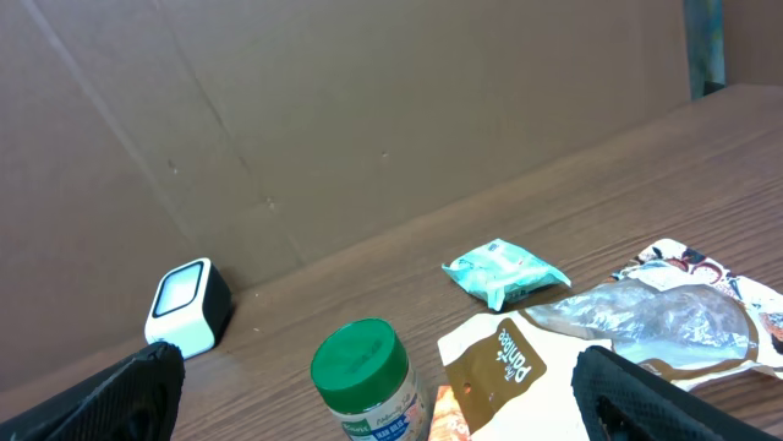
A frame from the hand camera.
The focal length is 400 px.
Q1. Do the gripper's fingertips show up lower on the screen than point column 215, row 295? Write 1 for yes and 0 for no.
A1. 1.

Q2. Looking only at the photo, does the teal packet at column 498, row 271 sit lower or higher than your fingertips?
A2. Higher.

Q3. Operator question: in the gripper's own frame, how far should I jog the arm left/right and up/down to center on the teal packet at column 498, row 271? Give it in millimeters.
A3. 106 mm to the right, 136 mm down.

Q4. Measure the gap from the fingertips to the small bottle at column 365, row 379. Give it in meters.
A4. ~0.171 m.

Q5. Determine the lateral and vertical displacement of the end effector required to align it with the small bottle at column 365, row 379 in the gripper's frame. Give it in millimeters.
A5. 15 mm to the left, 126 mm down.

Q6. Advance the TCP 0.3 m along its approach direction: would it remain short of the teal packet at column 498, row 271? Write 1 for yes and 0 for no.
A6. 0

